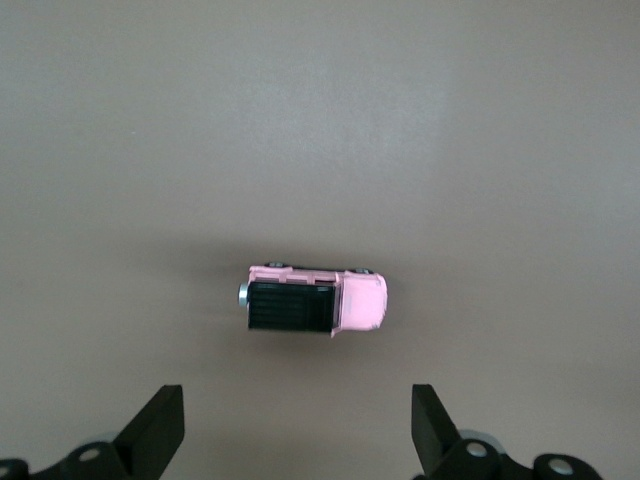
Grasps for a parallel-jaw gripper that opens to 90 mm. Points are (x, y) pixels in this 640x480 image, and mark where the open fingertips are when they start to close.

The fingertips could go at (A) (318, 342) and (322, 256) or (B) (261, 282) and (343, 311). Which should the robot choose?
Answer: A

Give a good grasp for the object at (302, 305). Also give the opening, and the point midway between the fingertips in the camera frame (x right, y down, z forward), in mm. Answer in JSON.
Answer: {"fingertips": [[295, 335], [329, 256]], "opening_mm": 80, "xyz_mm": [-10, 48, 356]}

